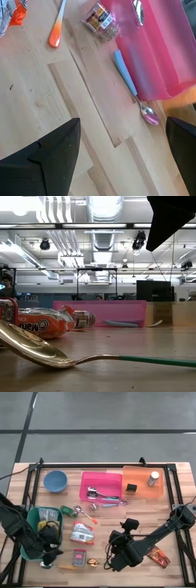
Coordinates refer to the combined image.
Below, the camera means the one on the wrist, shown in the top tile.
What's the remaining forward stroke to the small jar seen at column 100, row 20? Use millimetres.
205 mm or so.
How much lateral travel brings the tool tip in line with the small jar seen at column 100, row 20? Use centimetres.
Should be 2.7 cm to the left.
